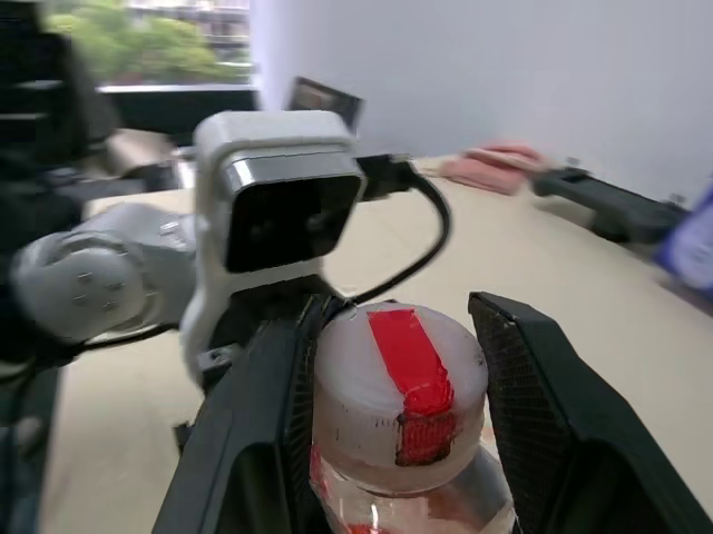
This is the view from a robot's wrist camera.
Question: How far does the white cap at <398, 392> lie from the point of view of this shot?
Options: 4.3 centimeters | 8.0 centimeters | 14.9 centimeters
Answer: 8.0 centimeters

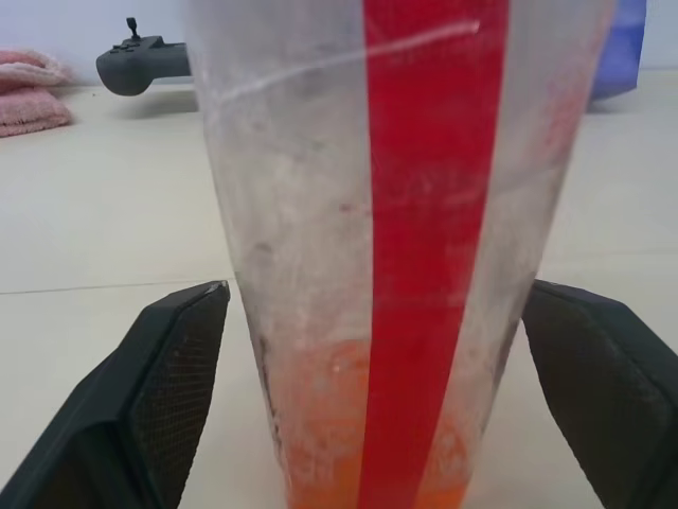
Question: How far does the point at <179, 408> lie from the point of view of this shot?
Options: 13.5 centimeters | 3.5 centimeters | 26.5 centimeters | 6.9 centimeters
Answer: 6.9 centimeters

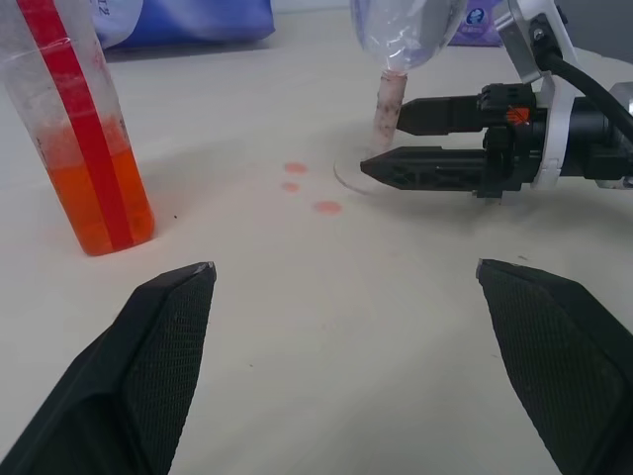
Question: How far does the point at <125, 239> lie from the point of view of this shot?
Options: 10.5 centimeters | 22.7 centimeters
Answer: 22.7 centimeters

